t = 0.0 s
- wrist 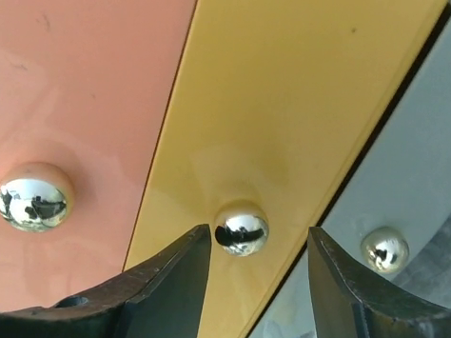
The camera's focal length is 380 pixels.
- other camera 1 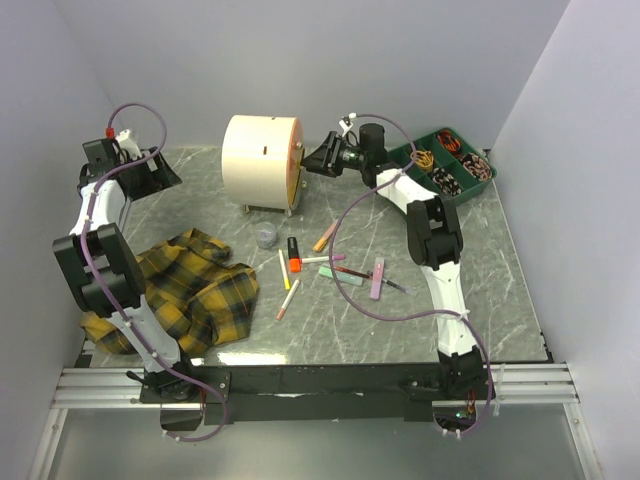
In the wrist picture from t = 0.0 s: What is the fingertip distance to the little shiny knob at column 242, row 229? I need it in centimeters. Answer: Approx. 0.6 centimetres
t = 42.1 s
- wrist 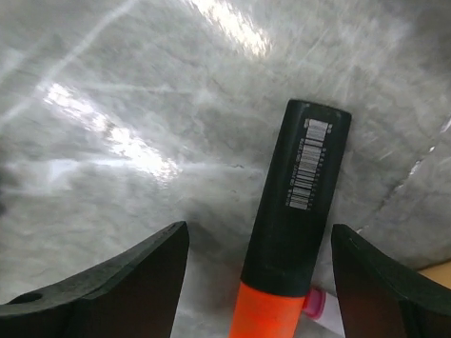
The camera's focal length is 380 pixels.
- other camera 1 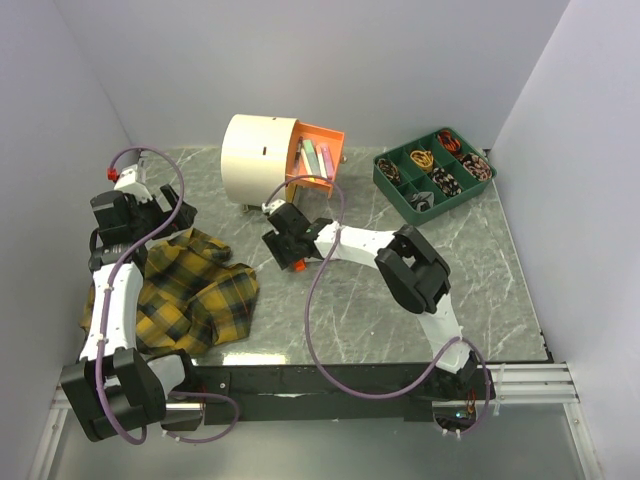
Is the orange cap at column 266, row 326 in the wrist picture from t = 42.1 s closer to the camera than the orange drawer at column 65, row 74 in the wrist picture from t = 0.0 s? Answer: No
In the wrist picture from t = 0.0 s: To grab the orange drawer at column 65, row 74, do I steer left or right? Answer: Left
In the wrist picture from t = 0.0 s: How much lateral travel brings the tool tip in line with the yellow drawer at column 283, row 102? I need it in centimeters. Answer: Right by 0.9 centimetres
